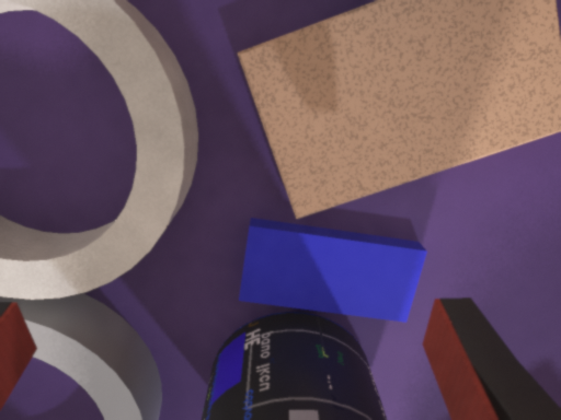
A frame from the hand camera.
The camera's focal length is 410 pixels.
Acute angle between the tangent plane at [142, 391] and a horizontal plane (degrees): 90
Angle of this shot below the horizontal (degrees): 72
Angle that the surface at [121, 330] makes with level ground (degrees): 90
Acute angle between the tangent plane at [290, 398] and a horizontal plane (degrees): 90
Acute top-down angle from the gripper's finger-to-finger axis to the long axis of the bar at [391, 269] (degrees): 9
